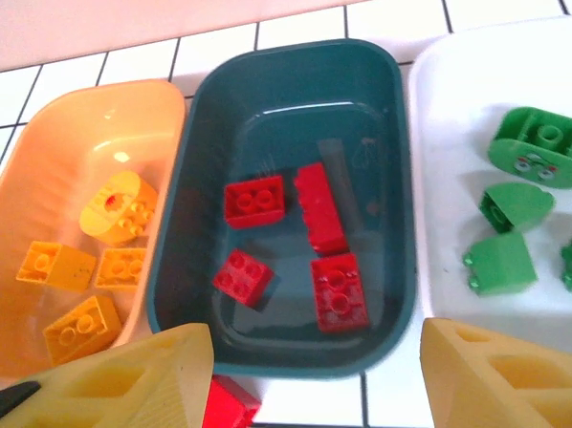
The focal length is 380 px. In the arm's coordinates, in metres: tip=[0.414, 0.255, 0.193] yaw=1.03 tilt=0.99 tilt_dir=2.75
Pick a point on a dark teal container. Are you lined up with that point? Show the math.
Dark teal container: at (402, 209)
Spot straight below the gripper: (375, 386)
Gap right in the picture ~ 0.031 m
Gap up in the picture ~ 0.093 m
Picture right, in the arm's axes = (cos(yaw), sin(yaw)) = (cos(1.03), sin(1.03)) = (0.515, 0.857)
Picture up, in the arm's axes = (-sin(yaw), cos(yaw)) = (-0.857, 0.515)
Move = gap right * picture right + gap up * picture up = 0.031 * (0.515, 0.857) + 0.093 * (-0.857, 0.515) = (-0.064, 0.074) m
Target = tip + move = (0.414, 0.255) + (-0.064, 0.074) = (0.350, 0.329) m
Distance to move = sqrt((-0.064)**2 + 0.074**2) = 0.098 m
Lined up (within 0.02 m)? 0.098 >= 0.02, so no
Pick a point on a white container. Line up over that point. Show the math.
White container: at (440, 75)
Spot straight below the gripper: (375, 386)
Gap right in the picture ~ 0.076 m
Gap up in the picture ~ 0.211 m
Picture right, in the arm's axes = (cos(yaw), sin(yaw)) = (cos(1.03), sin(1.03)) = (0.515, 0.857)
Picture up, in the arm's axes = (-sin(yaw), cos(yaw)) = (-0.857, 0.515)
Move = gap right * picture right + gap up * picture up = 0.076 * (0.515, 0.857) + 0.211 * (-0.857, 0.515) = (-0.142, 0.174) m
Target = tip + move = (0.414, 0.255) + (-0.142, 0.174) = (0.272, 0.429) m
Distance to move = sqrt((-0.142)**2 + 0.174**2) = 0.225 m
Lined up already (within 0.02 m)? 0.225 >= 0.02, so no
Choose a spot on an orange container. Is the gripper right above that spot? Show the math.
Orange container: at (167, 123)
Spot straight below the gripper: (375, 386)
Gap right in the picture ~ -0.171 m
Gap up in the picture ~ 0.231 m
Picture right, in the arm's axes = (cos(yaw), sin(yaw)) = (cos(1.03), sin(1.03)) = (0.515, 0.857)
Picture up, in the arm's axes = (-sin(yaw), cos(yaw)) = (-0.857, 0.515)
Move = gap right * picture right + gap up * picture up = -0.171 * (0.515, 0.857) + 0.231 * (-0.857, 0.515) = (-0.286, -0.028) m
Target = tip + move = (0.414, 0.255) + (-0.286, -0.028) = (0.128, 0.227) m
Distance to move = sqrt((-0.286)**2 + (-0.028)**2) = 0.287 m
Lined up (within 0.02 m)? 0.287 >= 0.02, so no
